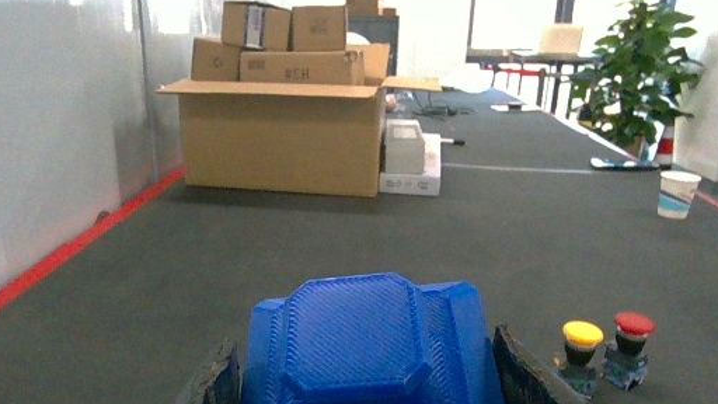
Suppose a robot drags the paper cup a little to the left. Relative to the image, is that away from the centre or toward the centre?
toward the centre
If you ran a tape measure from the lens to each object, which of the red-capped button at x=633, y=324 or the paper cup would give the larger reading?
the paper cup
Suppose the lens faces north horizontally: is the paper cup more to the west or east of the image centre?
east
If a photographer sorted just the paper cup and the red-capped button at x=633, y=324 into near and far layers, would the red-capped button at x=633, y=324 go in the foreground or the background?
the foreground
Would the NumPy slice img[:, img.shape[1] // 2:] include the red-capped button at x=633, y=324?
yes
